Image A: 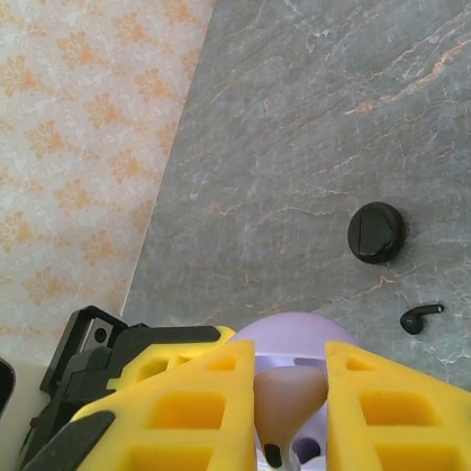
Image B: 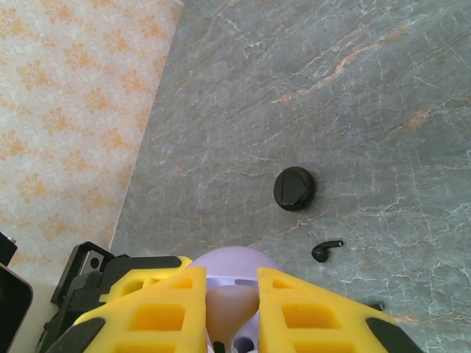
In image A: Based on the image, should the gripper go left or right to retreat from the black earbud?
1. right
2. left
2. left
